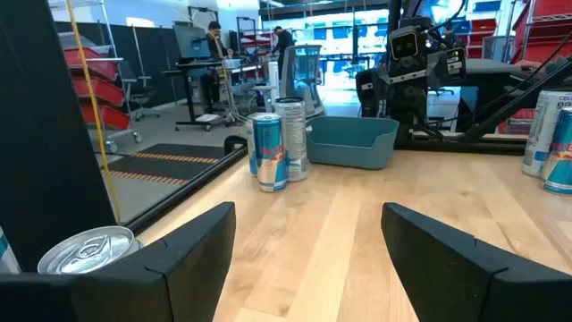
Prompt: Are my finger tips less than 100 centimetres off from the blue can located at (266, 121)? Yes or no?
Response: yes

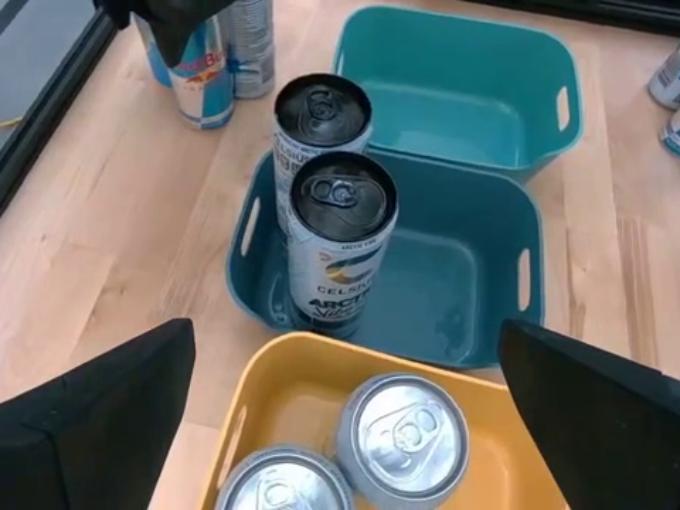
Prompt: Are my finger tips less than 8.2 centimetres off from the yellow tray located at (308, 369)? Yes or no?
Response: no

